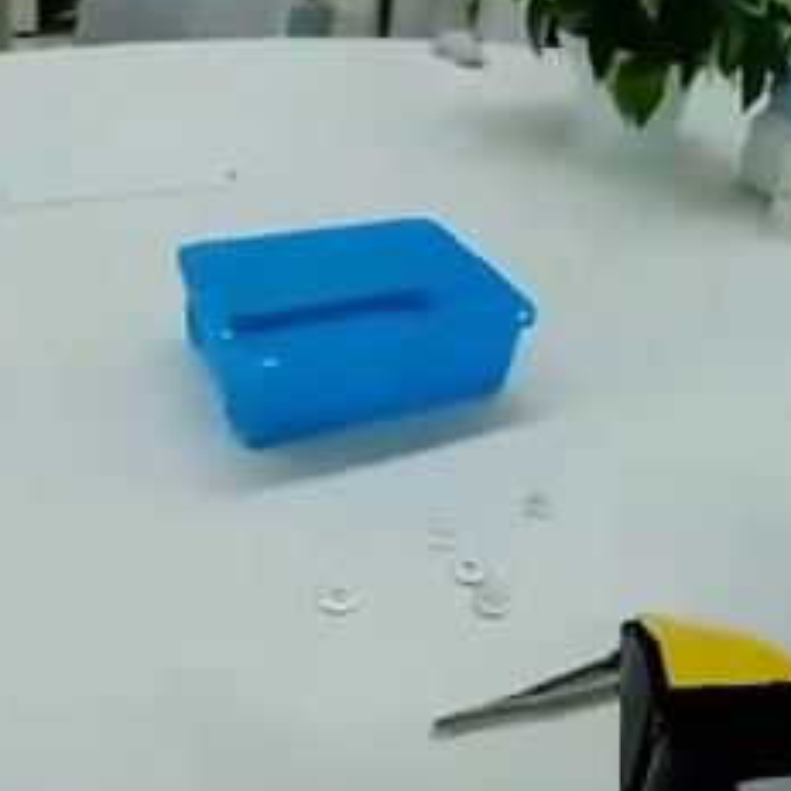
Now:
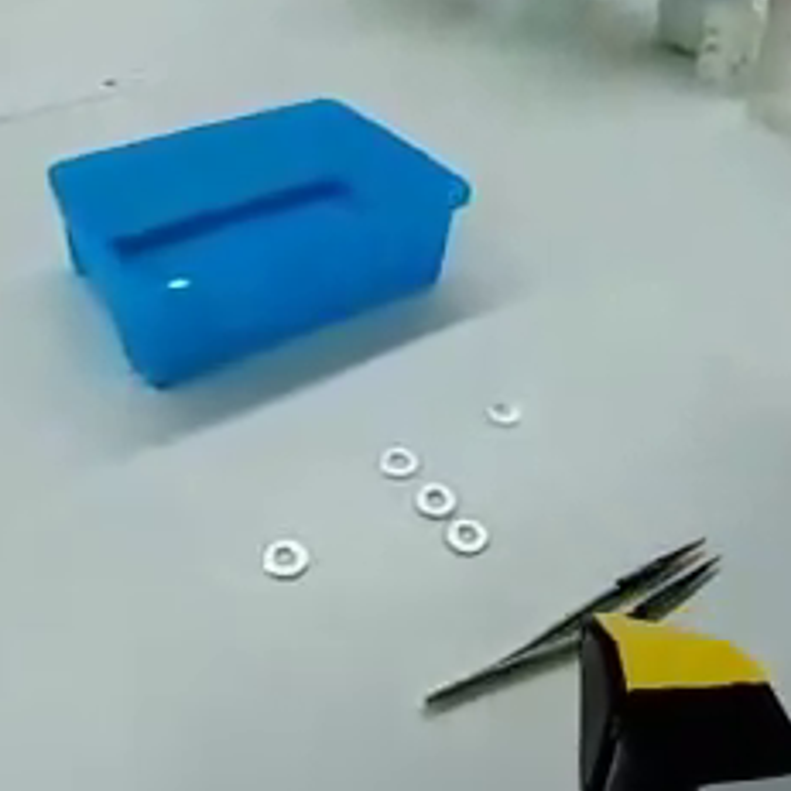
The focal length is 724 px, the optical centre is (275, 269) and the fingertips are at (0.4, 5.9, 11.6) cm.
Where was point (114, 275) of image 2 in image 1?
[226, 349]
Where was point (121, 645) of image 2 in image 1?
[187, 651]
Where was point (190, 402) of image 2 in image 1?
[276, 464]
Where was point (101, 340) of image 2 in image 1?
[206, 402]
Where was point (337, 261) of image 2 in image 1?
[414, 362]
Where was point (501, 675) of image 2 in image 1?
[500, 714]
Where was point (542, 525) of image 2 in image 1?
[560, 600]
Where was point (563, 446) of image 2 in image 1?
[589, 539]
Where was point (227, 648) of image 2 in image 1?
[277, 665]
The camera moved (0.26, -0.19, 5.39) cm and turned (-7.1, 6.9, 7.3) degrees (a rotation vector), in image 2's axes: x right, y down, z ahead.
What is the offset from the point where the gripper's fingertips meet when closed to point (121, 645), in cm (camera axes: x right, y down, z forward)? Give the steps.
In image 1: (187, 651)
Lens distortion: noticeable, but triangulation still works here
With the camera's turn undone = (187, 651) rotated by (7.1, -6.9, -7.3) degrees = (147, 561)
Shift in y = 561 - 645 = -84 px
Pixels from centre = 561 - 269 = 292 px
Depth = (focal length * move down - pixels from centre * move ahead) / shift = (724 * (-0.19) - 292 * 5.39) / (-84) = (-137.56 - 1573.88) / (-84) = -1711.44 / (-84) = 20.4 cm
Right of the camera: about -4.9 cm
Down from the camera: about 11.9 cm
From the fingertips = (right, down, depth) - fingertips = (-4.9, 11.9, 20.4) - (0.4, 5.9, 11.6) = (-5.3, 6.0, 8.8) cm
Would closing now pinch that exact spot? no
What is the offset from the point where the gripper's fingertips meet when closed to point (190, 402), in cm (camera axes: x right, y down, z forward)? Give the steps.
In image 1: (276, 464)
Lens distortion: too large to triangulate
Depth: about 29.2 cm
Right of the camera = (x - centre x) * depth / focal length = (190 - 275) * 29.2 / 724 = -3.4 cm
Down from the camera = (y - centre y) * depth / focal length = (402 - 269) * 29.2 / 724 = 5.4 cm
From the fingertips = (right, down, depth) - fingertips = (-3.4, 5.4, 29.2) - (0.4, 5.9, 11.6) = (-3.8, -0.5, 17.6) cm
Would closing now pinch that exact spot? no
